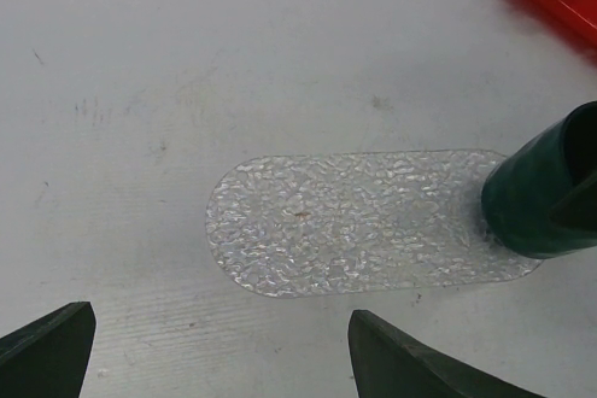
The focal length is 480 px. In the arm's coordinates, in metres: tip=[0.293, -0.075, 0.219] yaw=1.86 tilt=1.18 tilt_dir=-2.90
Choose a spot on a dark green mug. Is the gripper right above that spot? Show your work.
Dark green mug: pixel (552, 200)
Spot straight below the gripper: (201, 366)
Gap right in the image ≈ 0.216 m
Gap up in the image ≈ 0.099 m
Image right, in the arm's axes = (cos(yaw), sin(yaw)) = (cos(1.86), sin(1.86)) = (-0.285, 0.958)
Image up, in the arm's axes = (-sin(yaw), cos(yaw)) = (-0.958, -0.285)
Move = gap right · image right + gap up · image up = 0.216 · (-0.285, 0.958) + 0.099 · (-0.958, -0.285) = (-0.156, 0.179) m
New position = tip + move = (0.293, -0.075) + (-0.156, 0.179) = (0.137, 0.104) m
Distance to move = √((-0.156)² + 0.179²) = 0.237 m
Lined up (within 0.02 m)? 0.237 ≥ 0.02, so no
